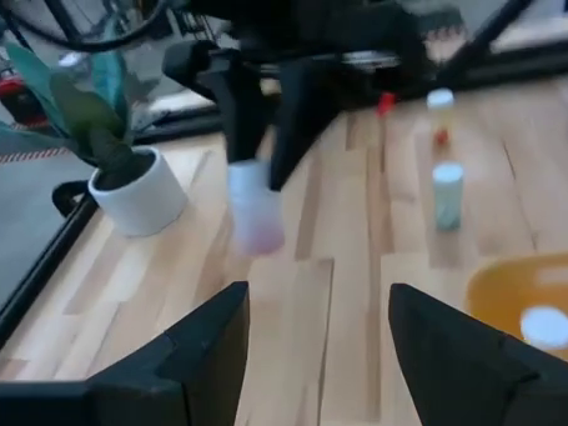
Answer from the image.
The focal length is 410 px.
- Suppose the image is cut down the middle and the two halves trade places. Would the white cap @ (546, 324) then sit in the right-hand half?
A. no
B. yes
- A
- Turn this picture upside down. Is the bottle @ (254, 200) then on the left or right of the white cap @ (546, 324)?
A. right
B. left
- A
- If you read the image row by row starting at the bottom edge, which of the bottle @ (254, 200) or the white cap @ (546, 324) comes up first?
A. the white cap
B. the bottle
- A
- Taking the top-left corner as the origin, which would have the maximum y pixel coordinate, the white cap @ (546, 324) or the bottle @ (254, 200)?
A. the white cap
B. the bottle
- A
